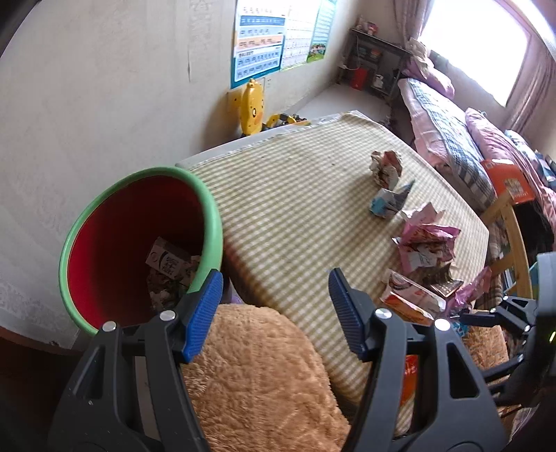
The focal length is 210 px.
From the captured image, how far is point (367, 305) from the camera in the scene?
7.9 centimetres

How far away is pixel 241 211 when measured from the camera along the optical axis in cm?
28.9

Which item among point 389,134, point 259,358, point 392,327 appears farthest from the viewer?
point 389,134

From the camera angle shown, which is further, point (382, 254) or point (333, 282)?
point (382, 254)

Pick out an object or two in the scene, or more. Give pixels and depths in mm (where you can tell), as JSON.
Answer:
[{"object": "tan plush cushion", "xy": [264, 382], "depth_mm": 127}, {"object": "yellow toy", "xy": [252, 108], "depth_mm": 697}, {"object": "crumpled wrapper", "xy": [386, 167], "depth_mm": 344}, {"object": "checked table", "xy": [295, 216], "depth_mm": 301}, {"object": "bed", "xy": [469, 146]}, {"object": "blue carton", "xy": [389, 202], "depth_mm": 295}]

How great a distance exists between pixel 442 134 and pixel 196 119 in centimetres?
85.5

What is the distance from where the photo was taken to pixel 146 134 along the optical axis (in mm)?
441

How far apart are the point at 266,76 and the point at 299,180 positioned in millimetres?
745

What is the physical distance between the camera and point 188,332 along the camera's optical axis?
69 mm

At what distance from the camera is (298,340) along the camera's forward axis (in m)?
0.180

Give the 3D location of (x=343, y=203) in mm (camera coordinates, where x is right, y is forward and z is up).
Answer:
(106, 328, 24)

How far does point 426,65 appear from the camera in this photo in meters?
1.328

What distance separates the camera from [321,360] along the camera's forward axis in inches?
7.38

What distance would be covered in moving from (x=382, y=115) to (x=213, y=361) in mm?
2221

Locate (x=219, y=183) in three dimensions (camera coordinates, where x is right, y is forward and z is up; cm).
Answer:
(-8.8, 31.5, 5.3)

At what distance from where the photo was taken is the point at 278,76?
903mm

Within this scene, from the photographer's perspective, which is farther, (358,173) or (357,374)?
(358,173)

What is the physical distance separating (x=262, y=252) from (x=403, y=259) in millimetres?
200
